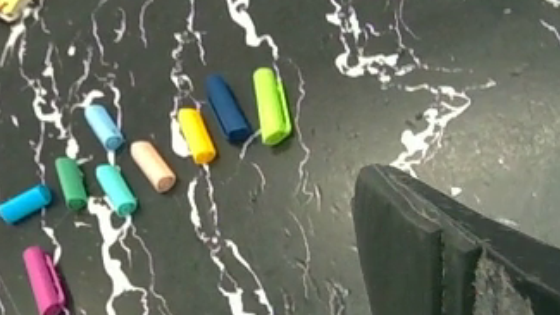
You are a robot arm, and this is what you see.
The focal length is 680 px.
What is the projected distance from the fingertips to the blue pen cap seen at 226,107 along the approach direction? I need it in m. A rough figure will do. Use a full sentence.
For the fingertips to be even with the blue pen cap seen at 226,107, the arm must advance 0.14 metres.
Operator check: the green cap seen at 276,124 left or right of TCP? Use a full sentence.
In the photo, the green cap seen at 276,124 is found to the right of the gripper.
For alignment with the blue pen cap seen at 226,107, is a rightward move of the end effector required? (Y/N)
Y.
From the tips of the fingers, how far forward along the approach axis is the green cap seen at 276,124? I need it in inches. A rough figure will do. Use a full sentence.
The gripper's remaining advance to be level with the green cap seen at 276,124 is 5 inches.
